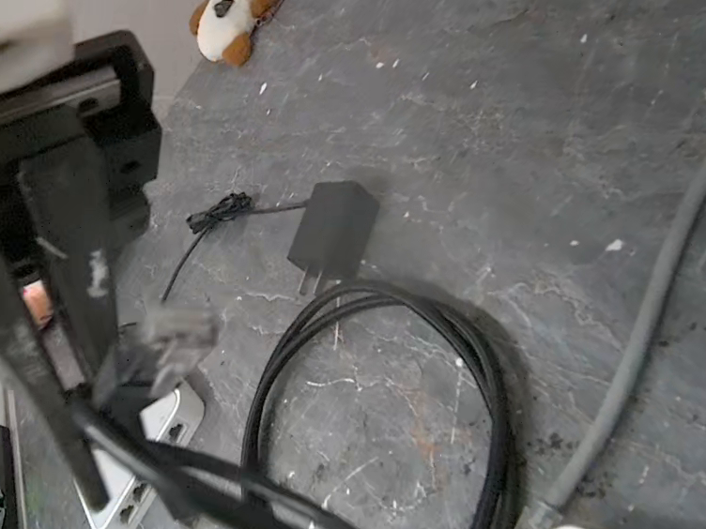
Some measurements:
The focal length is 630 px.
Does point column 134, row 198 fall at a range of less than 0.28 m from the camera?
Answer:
Yes
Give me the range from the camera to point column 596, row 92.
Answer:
0.33 m
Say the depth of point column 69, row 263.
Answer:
0.14 m
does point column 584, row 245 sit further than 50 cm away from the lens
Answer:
No
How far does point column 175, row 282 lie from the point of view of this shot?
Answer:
0.49 m
